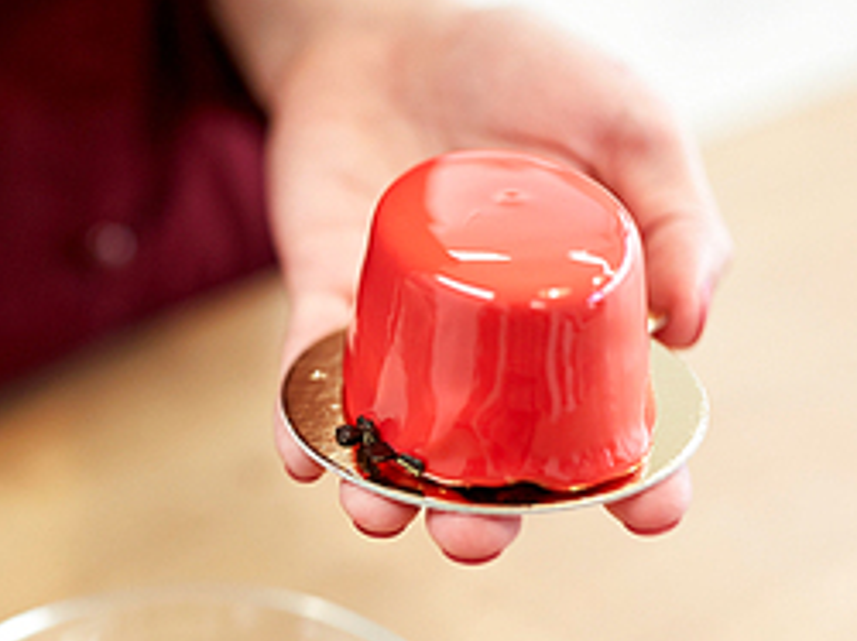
> Grasp planning: width of the red mirror glaze cake? Answer in a sentence.
The estimated width of the red mirror glaze cake is 2.5in.
> I want to know how far the cake base is from the camera. Answer in a sentence.
The distance from the camera to the cake base is 15.2in.
> wondering how long the cake base is
Answer in a sentence.
Physically, the cake base is about 3.2in in length.
> Tell me the distance from the camera to the red mirror glaze cake. Answer in a sentence.
In camera coordinates, the red mirror glaze cake has a depth of 14.7in.
